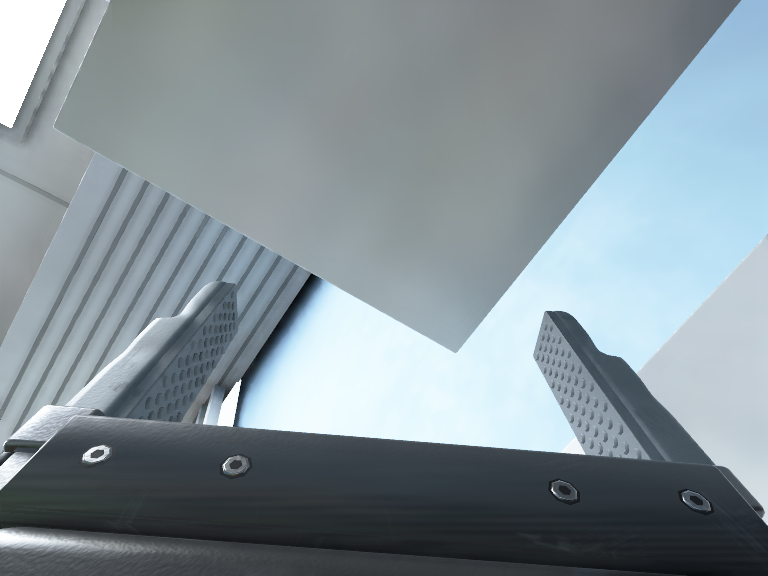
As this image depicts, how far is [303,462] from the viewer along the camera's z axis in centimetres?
6.9

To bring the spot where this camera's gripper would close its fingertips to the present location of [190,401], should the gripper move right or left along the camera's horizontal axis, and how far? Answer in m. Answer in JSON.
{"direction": "left", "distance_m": 0.057}

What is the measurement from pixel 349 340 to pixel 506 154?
638mm

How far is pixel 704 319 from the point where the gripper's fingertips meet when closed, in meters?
0.148

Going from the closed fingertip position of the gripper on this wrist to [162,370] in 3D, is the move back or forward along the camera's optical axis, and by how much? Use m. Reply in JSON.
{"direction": "back", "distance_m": 0.055}

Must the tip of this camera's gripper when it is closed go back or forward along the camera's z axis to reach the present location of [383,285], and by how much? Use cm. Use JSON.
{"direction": "forward", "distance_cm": 15.4}

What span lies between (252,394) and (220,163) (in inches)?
45.26

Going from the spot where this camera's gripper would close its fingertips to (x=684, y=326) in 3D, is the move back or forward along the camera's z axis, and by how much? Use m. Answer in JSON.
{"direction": "forward", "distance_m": 0.044}

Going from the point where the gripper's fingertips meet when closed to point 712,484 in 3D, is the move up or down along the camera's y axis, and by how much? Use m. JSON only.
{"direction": "down", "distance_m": 0.020}

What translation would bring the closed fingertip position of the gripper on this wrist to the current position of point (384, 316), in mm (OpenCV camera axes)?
(-1, 40, 638)

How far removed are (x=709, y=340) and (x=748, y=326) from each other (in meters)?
0.015

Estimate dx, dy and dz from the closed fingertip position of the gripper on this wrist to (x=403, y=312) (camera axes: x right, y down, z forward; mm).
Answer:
(13, 6, 166)

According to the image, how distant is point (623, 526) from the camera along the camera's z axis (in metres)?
0.063

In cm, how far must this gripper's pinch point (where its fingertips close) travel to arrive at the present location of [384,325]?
62.2

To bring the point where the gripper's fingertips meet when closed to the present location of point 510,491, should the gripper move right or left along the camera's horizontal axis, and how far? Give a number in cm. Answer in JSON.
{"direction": "right", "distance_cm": 1.7}

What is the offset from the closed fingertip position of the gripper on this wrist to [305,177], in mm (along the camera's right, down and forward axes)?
(-51, -81, 114)

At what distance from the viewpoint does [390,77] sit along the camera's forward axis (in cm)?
26.3

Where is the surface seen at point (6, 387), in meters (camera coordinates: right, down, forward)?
(-1.117, 0.294, 1.310)

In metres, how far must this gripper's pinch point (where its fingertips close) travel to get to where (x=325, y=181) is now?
0.147

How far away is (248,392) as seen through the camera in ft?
4.456
